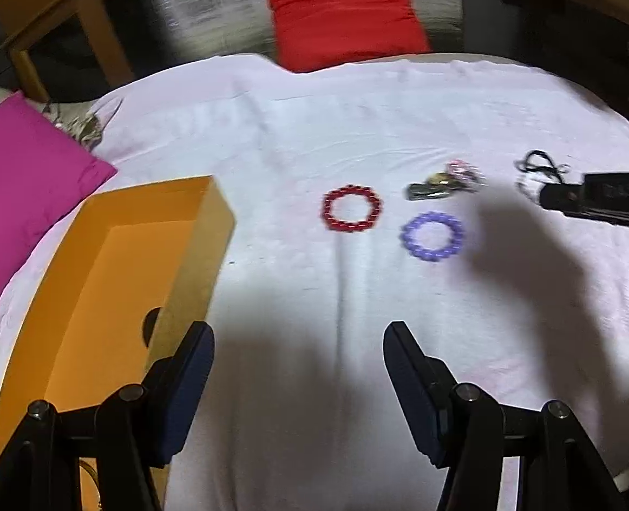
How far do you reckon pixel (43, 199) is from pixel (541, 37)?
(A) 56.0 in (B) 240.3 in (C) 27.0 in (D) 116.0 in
(A)
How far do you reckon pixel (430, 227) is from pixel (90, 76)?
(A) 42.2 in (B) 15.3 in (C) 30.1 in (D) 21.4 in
(A)
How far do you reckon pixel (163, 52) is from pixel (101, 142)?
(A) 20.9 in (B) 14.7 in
(A)
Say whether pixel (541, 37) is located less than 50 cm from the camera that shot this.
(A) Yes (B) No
(B)
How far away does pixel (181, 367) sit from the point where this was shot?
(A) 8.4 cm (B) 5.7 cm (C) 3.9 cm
(A)
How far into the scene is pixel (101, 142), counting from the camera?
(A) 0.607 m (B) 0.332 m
(A)
